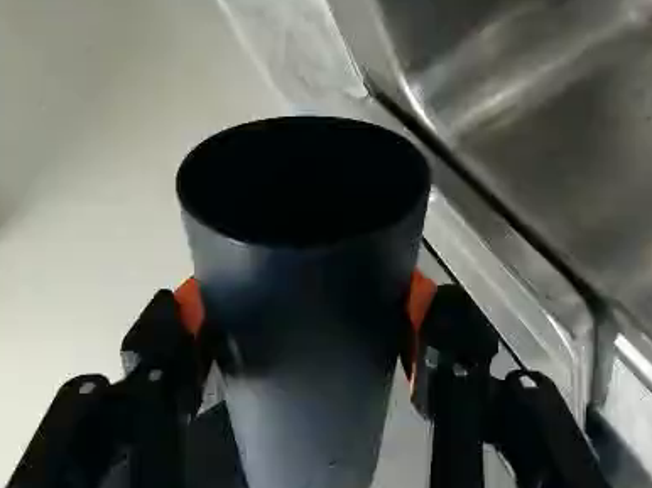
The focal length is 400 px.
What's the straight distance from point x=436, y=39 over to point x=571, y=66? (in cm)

9.7

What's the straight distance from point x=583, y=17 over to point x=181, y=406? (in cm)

35.2

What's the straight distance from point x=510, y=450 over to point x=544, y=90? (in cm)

26.0

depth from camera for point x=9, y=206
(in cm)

44.4

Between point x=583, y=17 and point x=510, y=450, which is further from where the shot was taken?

point x=583, y=17

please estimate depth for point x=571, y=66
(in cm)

28.5

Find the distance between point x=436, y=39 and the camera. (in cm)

29.6

